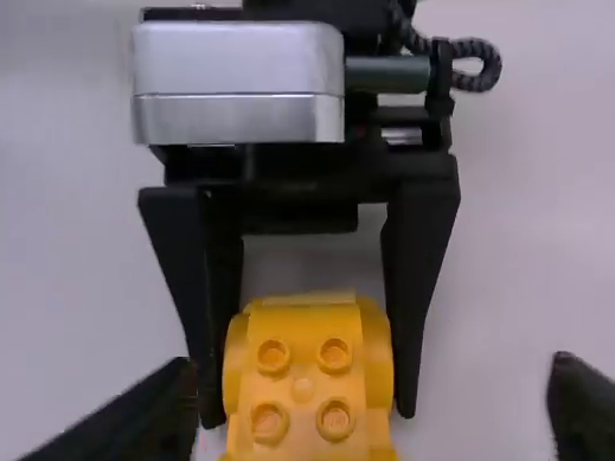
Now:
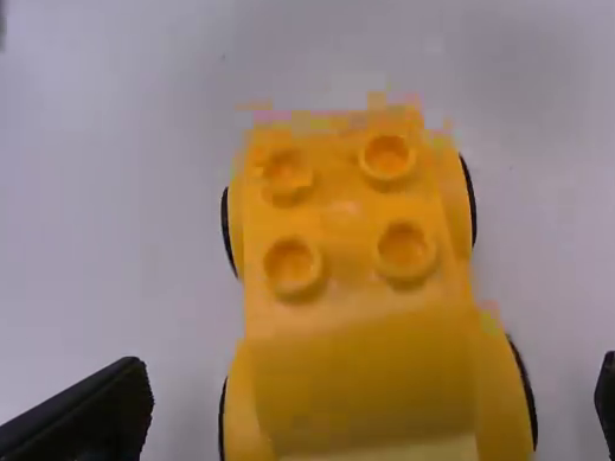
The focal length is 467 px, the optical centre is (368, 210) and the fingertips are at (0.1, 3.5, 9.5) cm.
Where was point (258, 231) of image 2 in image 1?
[250, 393]
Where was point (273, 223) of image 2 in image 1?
[260, 389]
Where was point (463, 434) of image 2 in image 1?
out of view
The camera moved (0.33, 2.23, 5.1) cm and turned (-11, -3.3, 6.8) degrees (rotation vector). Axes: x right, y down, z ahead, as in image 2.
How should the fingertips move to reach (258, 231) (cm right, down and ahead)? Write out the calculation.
Same point in image 1: (250, 393)
Lens distortion: small
With the camera's turn undone = (250, 393) rotated by (11, 3.3, -6.8) degrees = (300, 304)
Disparity in y = 304 - 231 = 73 px
Pixels from centre = 304 - 210 = 94 px
Depth = (focal length * move down - pixels from centre * move ahead) / disparity = (467 * 2.23 - 94 * 5.1) / 73 = (1041.41 - 479.4) / 73 = 562.01 / 73 = 7.7 cm
Right of the camera = (x - centre x) * depth / focal length = (258 - 368) * 7.7 / 467 = -1.8 cm
Down from the camera = (y - centre y) * depth / focal length = (231 - 210) * 7.7 / 467 = 0.3 cm
Offset = (right, down, depth) - fingertips = (-1.8, 0.3, 7.7) - (0.1, 3.5, 9.5) = (-1.9, -3.2, -1.8) cm
Between the fingers? no
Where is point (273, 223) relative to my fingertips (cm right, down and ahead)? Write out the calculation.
Same point in image 1: (260, 389)
Lens distortion: small
With the camera's turn undone = (260, 389) rotated by (11, 3.3, -6.8) degrees = (308, 300)
Disparity in y = 300 - 223 = 77 px
Pixels from centre = 300 - 210 = 90 px
Depth = (focal length * move down - pixels from centre * move ahead) / disparity = (467 * 2.23 - 90 * 5.1) / 77 = (1041.41 - 459) / 77 = 582.41 / 77 = 7.6 cm
Right of the camera = (x - centre x) * depth / focal length = (273 - 368) * 7.6 / 467 = -1.5 cm
Down from the camera = (y - centre y) * depth / focal length = (223 - 210) * 7.6 / 467 = 0.2 cm
Offset = (right, down, depth) - fingertips = (-1.5, 0.2, 7.6) - (0.1, 3.5, 9.5) = (-1.6, -3.3, -1.9) cm
Between the fingers? no
